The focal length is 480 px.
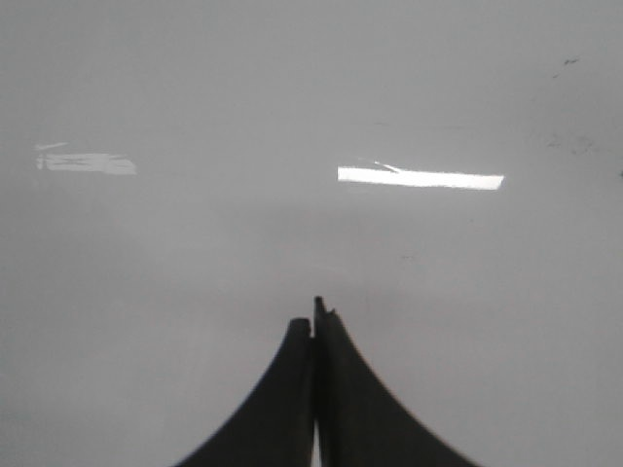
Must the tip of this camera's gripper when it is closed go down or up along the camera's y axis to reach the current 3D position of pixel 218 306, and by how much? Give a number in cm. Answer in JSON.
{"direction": "down", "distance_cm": 3.4}

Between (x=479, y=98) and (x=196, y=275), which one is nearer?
(x=479, y=98)

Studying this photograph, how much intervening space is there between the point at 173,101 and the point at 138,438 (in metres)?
0.269

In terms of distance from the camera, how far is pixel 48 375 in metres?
0.397

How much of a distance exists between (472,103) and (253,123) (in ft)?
0.528

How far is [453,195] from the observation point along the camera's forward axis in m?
0.346

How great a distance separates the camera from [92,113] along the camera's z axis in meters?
0.388

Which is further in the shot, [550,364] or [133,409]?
[133,409]

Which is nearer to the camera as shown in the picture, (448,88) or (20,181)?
(448,88)

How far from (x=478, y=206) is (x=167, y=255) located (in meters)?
0.238

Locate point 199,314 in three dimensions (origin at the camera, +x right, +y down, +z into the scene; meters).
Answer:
(-0.085, 0.072, 0.376)

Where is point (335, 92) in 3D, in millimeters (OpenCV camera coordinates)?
(20, -96, 357)

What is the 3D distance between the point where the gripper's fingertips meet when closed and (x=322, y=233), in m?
0.245

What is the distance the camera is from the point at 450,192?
1.136 ft

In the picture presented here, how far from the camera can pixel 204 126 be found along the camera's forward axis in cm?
37.3

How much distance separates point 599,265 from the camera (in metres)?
0.333

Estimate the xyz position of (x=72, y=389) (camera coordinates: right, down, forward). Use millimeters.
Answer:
(-192, 137, 394)

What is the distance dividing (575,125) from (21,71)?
0.428m

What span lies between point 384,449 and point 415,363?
0.303 metres

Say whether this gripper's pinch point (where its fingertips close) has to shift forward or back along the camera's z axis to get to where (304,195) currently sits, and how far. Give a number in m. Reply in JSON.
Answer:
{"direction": "forward", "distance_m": 0.245}

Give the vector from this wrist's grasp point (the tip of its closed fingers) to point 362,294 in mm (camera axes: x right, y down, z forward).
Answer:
(37, 22, 239)

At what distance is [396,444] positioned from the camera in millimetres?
65

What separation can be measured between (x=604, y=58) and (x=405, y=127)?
14.1 cm

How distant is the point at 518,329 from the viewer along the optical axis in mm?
340

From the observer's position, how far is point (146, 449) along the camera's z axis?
0.386 meters
